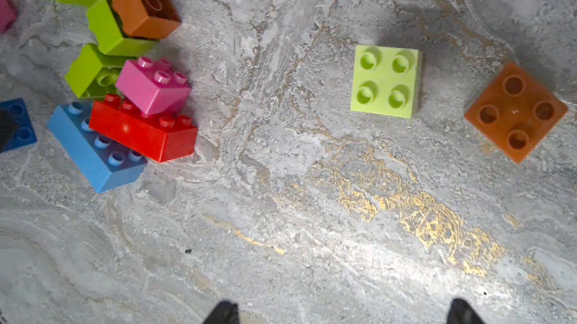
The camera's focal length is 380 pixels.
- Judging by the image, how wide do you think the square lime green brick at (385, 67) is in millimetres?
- 33 mm.
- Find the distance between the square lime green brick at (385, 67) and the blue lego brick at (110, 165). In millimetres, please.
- 199 mm.
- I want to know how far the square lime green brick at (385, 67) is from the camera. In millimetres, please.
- 186 mm.
